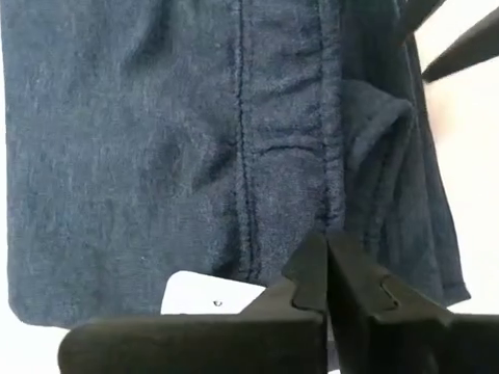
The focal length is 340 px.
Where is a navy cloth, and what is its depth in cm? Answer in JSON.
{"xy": [218, 130], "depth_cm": 10.7}
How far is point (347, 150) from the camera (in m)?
0.11
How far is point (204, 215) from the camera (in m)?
0.10
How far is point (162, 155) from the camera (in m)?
0.11
